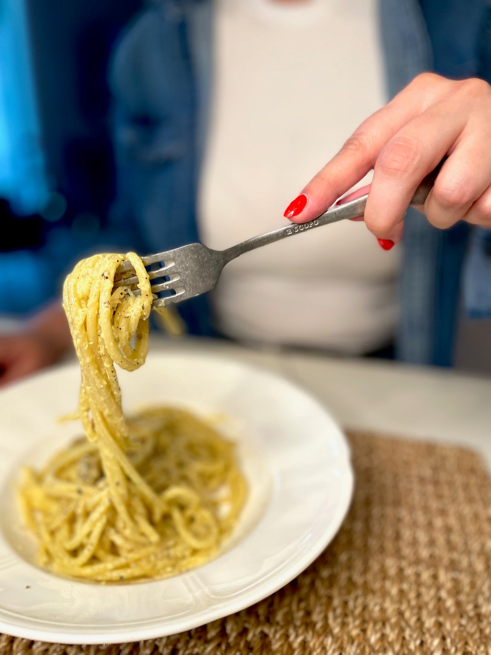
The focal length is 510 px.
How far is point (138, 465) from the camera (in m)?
0.308
